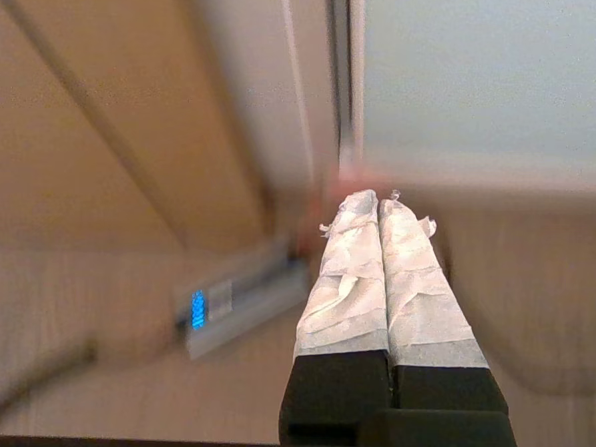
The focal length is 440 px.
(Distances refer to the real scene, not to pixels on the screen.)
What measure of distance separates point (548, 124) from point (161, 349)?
772mm

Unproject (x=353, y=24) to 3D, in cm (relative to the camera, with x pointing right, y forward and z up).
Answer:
(7.5, 58.1, 26.9)

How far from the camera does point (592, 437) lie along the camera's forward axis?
0.63 metres

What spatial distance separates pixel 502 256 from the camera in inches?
31.36

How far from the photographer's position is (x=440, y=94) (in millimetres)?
659

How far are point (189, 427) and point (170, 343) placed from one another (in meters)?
0.15

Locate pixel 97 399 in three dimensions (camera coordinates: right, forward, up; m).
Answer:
(-0.345, 0.771, -0.306)

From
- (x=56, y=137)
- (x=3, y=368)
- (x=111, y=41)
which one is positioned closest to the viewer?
(x=111, y=41)

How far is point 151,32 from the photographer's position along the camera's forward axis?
0.45 m

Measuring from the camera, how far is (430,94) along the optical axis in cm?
66.5

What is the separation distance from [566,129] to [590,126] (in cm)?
3.5

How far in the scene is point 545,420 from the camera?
0.65m

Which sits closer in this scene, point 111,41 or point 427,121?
point 111,41

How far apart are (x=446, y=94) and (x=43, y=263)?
0.84 m

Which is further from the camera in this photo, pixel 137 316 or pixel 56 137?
pixel 137 316

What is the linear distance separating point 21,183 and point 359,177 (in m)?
0.58

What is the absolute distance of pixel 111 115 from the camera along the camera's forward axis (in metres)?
0.56

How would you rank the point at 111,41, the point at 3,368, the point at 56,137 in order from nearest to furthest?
1. the point at 111,41
2. the point at 56,137
3. the point at 3,368

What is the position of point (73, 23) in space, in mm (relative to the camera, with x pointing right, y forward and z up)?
(-224, 450, 200)

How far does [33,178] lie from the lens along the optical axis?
71.4 centimetres

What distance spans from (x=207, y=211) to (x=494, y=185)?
54.6cm

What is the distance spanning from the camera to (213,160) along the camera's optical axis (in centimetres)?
62.9
